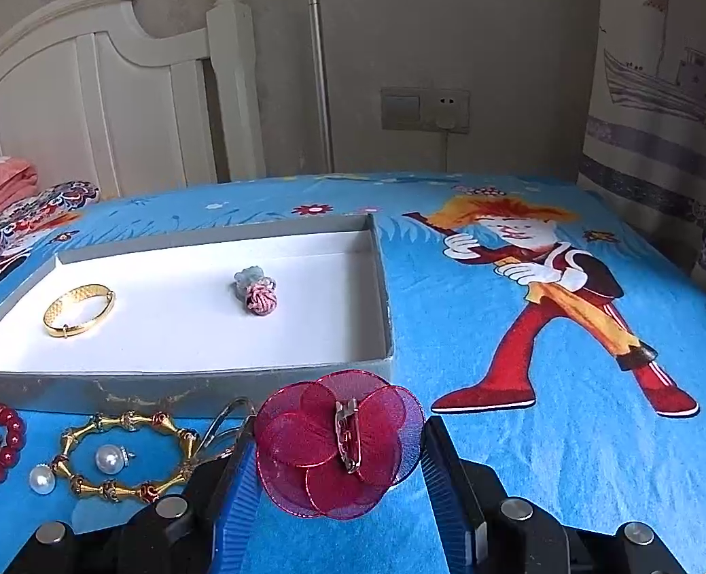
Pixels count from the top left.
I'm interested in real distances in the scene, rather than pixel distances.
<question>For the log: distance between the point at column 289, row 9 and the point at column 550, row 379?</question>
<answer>Approximately 0.867 m</answer>
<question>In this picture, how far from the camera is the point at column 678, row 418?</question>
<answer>Approximately 0.162 m</answer>
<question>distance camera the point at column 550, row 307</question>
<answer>Approximately 0.257 m</answer>
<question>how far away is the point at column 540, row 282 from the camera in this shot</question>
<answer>Approximately 0.284 m</answer>
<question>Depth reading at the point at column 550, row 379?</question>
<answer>Approximately 0.199 m</answer>
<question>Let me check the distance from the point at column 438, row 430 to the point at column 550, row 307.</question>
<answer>Approximately 0.188 m</answer>
